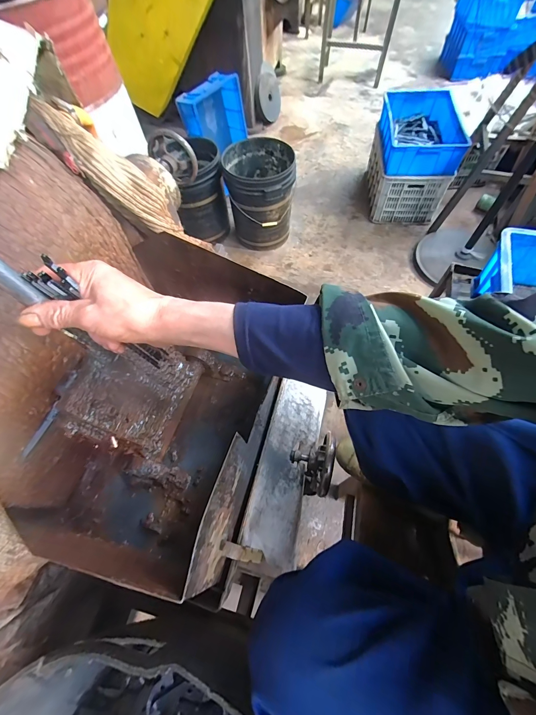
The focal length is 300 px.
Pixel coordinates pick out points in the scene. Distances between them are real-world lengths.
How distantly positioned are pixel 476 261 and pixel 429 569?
1.51m

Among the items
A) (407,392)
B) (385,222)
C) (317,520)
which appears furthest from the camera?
(385,222)

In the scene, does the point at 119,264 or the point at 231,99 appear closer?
the point at 119,264

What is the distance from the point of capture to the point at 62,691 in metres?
0.38

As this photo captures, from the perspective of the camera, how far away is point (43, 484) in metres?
0.40

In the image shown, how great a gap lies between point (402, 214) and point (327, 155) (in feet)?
3.30

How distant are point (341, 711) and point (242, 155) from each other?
1966mm

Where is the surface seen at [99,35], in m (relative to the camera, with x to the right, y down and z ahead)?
(-0.712, -1.362, 1.264)

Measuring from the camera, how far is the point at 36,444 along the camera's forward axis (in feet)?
1.29

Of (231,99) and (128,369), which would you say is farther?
(231,99)

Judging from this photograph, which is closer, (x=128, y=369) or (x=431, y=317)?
(x=431, y=317)

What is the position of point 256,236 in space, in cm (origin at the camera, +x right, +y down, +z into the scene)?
(-6.7, -68.4, 169.2)

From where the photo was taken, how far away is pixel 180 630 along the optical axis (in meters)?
0.35

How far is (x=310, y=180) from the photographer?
211.8 centimetres

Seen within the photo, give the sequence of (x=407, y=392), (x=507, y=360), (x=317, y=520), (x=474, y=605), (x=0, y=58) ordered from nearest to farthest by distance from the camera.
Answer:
(x=507, y=360) < (x=407, y=392) < (x=474, y=605) < (x=0, y=58) < (x=317, y=520)

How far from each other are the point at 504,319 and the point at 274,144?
1.74 meters

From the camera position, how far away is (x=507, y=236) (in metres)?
0.61

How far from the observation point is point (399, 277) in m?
1.66

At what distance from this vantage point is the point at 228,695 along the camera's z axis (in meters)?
0.29

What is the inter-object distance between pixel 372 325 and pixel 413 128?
214.0 centimetres

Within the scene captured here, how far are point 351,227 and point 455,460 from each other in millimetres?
1799

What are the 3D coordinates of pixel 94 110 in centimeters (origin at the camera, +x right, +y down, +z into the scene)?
(-75.9, -107.8, 130.8)

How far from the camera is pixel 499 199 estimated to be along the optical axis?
4.933 ft
